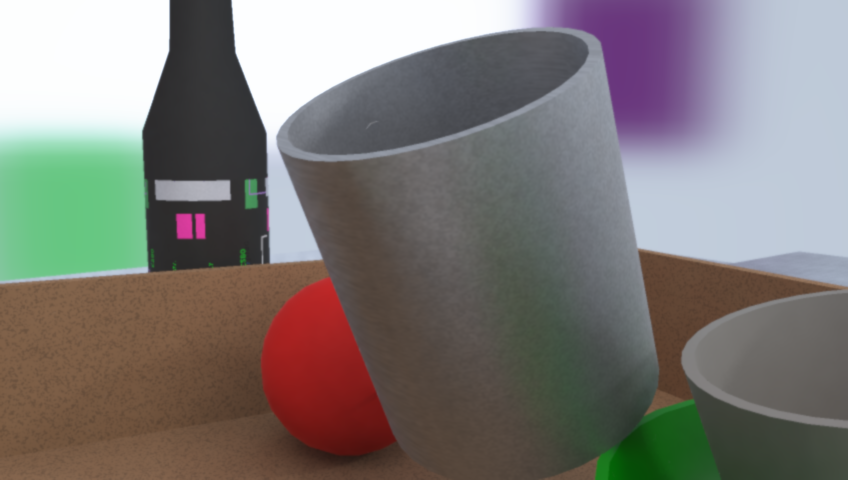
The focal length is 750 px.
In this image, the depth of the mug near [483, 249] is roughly 16.1 centimeters.
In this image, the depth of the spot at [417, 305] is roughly 17.0 centimeters.
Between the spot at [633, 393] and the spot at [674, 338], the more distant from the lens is the spot at [674, 338].
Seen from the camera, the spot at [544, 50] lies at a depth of 20.5 centimeters.
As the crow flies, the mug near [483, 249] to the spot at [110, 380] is 23.2 centimeters.
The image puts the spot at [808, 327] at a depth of 20.6 centimeters.
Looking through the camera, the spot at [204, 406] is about 34.9 centimeters away.
